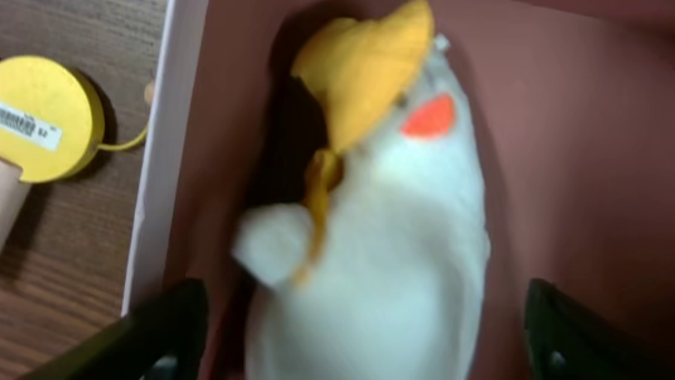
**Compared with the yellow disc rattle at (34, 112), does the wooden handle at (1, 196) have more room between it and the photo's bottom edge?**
No.

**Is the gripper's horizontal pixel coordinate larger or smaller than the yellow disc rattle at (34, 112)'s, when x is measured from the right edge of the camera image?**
Smaller.

